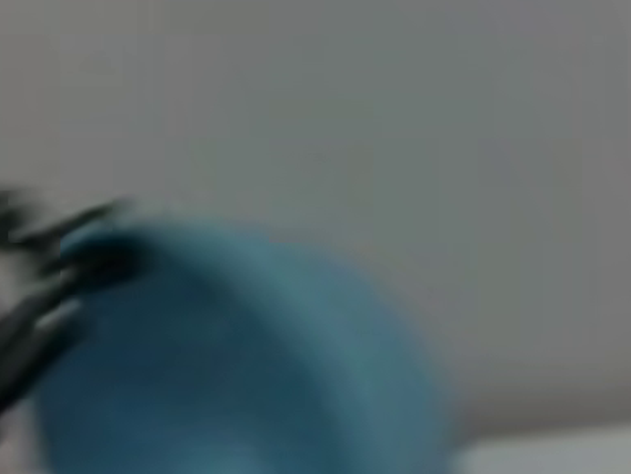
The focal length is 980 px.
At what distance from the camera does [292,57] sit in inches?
17.84

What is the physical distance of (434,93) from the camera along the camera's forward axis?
43.3cm

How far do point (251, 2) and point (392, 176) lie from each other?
102mm

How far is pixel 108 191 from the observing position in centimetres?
55.1

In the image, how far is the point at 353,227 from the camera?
0.490 m

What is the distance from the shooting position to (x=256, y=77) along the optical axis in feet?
1.531

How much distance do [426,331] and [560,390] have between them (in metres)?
0.073

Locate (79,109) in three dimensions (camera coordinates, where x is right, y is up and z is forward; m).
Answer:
(-0.123, 0.067, 0.526)

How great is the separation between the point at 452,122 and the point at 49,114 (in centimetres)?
22.5

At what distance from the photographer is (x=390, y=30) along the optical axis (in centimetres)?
42.6

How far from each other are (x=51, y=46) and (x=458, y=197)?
0.724 feet

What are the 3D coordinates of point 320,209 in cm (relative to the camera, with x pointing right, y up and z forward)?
(0.2, 1.4, 49.3)

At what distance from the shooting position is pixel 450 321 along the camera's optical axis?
495 millimetres

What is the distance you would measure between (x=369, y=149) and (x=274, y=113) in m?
0.050

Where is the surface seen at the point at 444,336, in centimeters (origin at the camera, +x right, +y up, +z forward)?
(6.6, -5.1, 50.4)

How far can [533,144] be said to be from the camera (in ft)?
1.395

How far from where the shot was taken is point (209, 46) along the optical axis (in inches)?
18.47

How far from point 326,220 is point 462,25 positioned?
0.129 m
